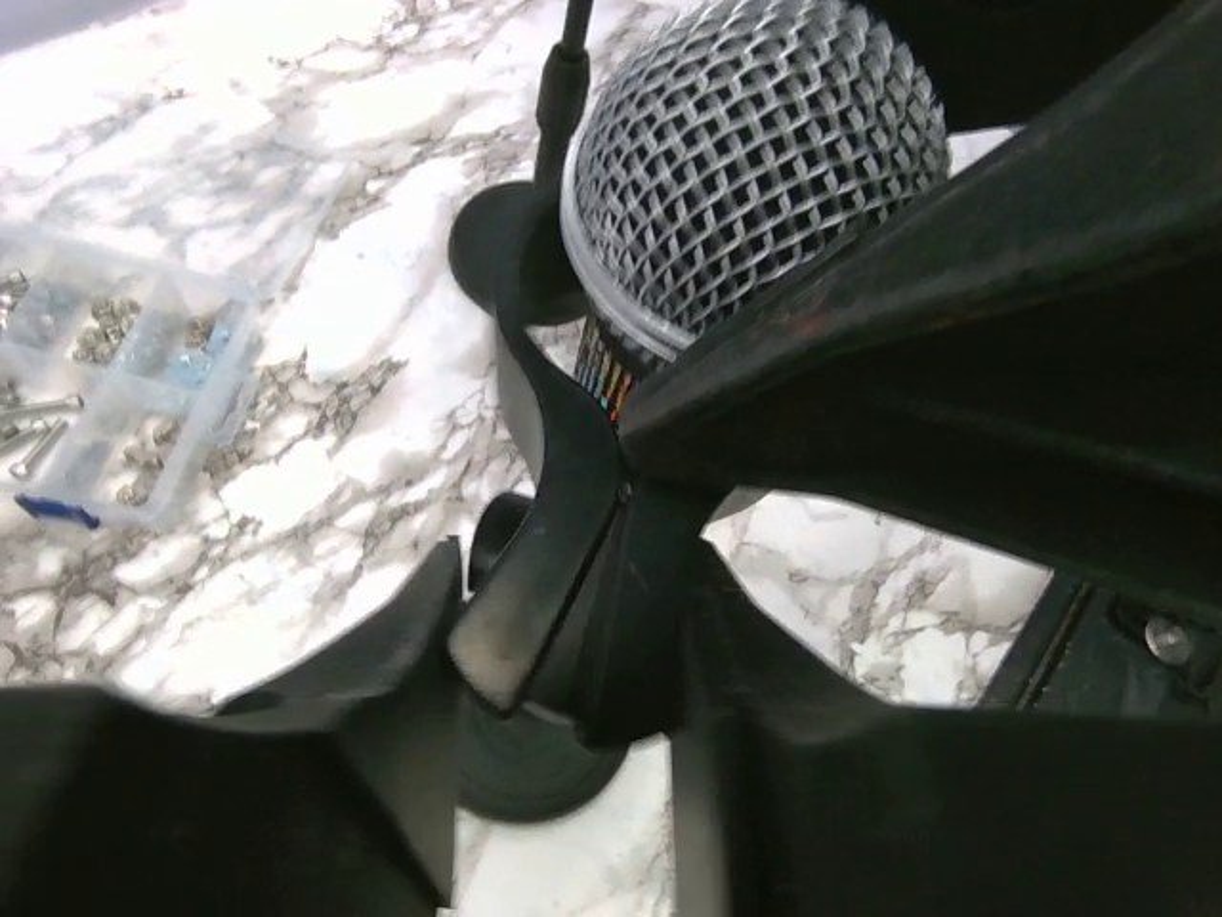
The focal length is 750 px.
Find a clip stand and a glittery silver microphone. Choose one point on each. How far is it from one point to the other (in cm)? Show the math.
Clip stand: pixel (489, 218), depth ≈ 48.0 cm
Glittery silver microphone: pixel (766, 128), depth ≈ 8.7 cm
Offset across the image ≈ 15.6 cm
Depth offset = 48.0 - 8.7 = 39.3 cm
Distance = √(offset across the image² + depth offset²) = √(15.6² + 39.3²) = 42.3 cm
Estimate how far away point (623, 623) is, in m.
0.105
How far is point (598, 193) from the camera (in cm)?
9.5
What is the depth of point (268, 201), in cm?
46.9
